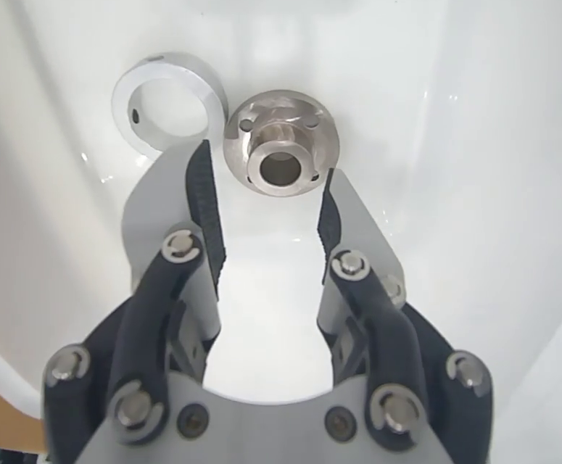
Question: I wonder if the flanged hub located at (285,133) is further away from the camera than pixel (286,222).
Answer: no

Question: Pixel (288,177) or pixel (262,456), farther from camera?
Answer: Pixel (288,177) lies farther out.

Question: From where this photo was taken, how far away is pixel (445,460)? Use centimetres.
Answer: Approximately 6.1 centimeters.

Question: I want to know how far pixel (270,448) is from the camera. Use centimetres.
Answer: Its depth is about 6.1 centimeters.

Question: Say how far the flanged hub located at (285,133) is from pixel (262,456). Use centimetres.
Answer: The distance is about 11.6 centimeters.

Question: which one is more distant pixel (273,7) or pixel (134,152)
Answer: Pixel (134,152) sits farther back.

